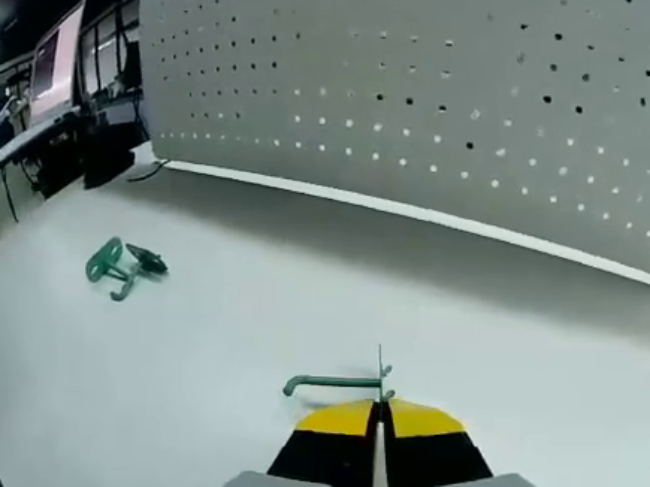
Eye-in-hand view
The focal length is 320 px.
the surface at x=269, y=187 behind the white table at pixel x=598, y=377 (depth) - 8.2 in
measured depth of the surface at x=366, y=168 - 10.7 in
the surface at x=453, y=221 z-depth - 10.3 in
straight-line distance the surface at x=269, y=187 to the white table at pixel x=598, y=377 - 13.1 in
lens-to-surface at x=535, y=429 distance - 4.3 in
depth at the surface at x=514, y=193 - 8.5 in
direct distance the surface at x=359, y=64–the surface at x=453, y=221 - 6.2 in
